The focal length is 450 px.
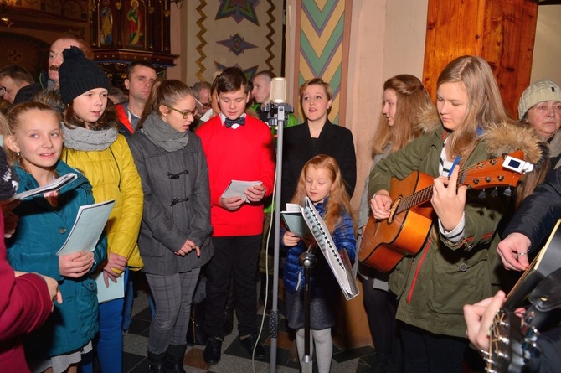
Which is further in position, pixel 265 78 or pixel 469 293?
pixel 265 78

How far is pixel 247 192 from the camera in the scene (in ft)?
9.24

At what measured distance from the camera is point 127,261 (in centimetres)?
243

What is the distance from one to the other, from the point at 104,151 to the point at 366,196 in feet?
5.05

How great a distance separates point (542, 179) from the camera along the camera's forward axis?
204 centimetres

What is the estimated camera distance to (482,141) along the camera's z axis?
175cm

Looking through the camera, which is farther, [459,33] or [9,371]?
[459,33]

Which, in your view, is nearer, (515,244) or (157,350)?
(515,244)

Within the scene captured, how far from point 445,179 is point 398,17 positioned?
1.85m

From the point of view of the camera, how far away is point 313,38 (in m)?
3.52

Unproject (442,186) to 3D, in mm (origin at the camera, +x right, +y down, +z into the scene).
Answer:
(573, 0, 1580)

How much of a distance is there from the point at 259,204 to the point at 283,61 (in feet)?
22.9

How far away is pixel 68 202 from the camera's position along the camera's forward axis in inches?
77.4

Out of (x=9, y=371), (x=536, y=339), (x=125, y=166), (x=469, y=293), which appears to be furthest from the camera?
(x=125, y=166)

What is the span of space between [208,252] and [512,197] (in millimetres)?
1710

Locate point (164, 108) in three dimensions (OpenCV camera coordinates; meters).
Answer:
(-0.68, -0.45, 2.61)

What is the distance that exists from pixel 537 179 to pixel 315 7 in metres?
2.19

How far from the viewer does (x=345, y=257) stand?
163 cm

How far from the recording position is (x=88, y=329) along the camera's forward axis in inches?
79.2

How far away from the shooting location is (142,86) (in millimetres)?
3336

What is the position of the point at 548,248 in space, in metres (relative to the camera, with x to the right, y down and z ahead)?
(0.65, 0.15, 1.08)

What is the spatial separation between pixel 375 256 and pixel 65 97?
5.65 ft

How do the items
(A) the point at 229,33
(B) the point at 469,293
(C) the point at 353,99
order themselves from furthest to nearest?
(A) the point at 229,33
(C) the point at 353,99
(B) the point at 469,293
